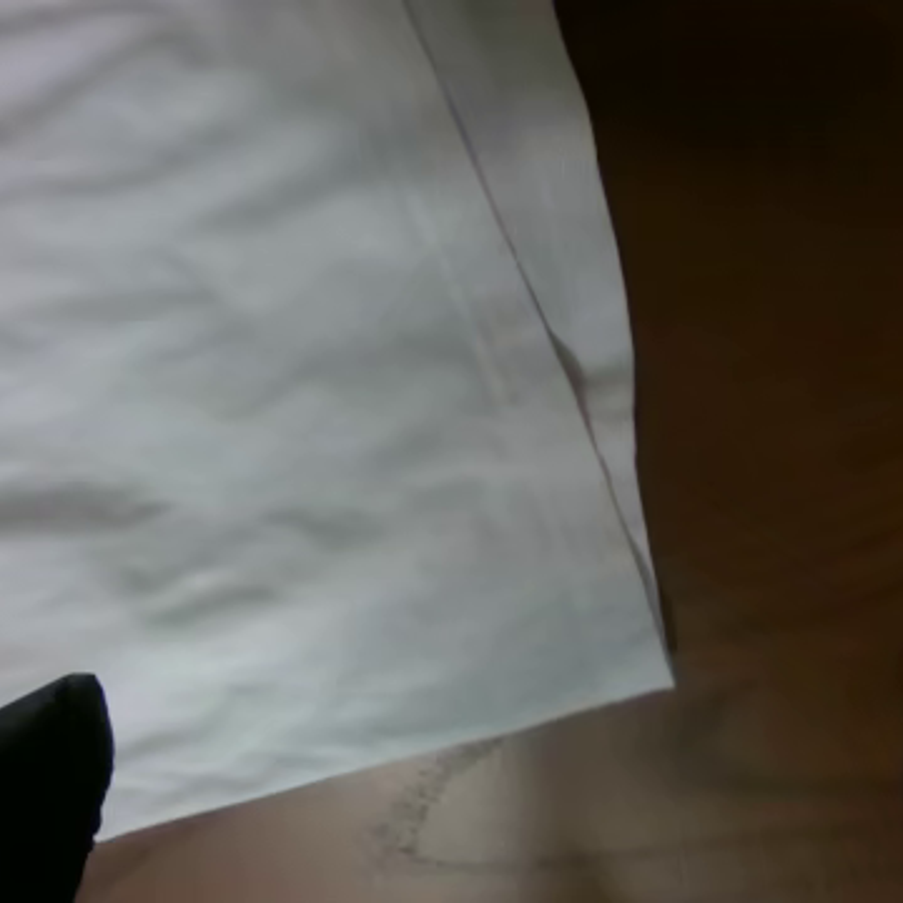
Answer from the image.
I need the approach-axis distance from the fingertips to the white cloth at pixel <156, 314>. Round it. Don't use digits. Fourteen centimetres
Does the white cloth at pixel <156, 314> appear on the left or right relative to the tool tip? Left
